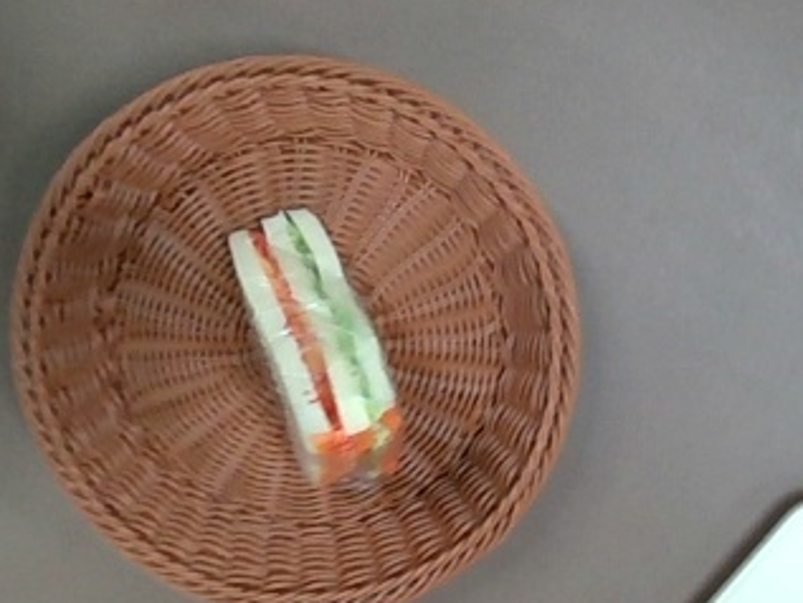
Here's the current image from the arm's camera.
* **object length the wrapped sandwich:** 5.8 inches
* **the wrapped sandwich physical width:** 2.0 inches
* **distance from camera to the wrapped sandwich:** 17.7 inches
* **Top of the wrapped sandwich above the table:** 5.1 inches
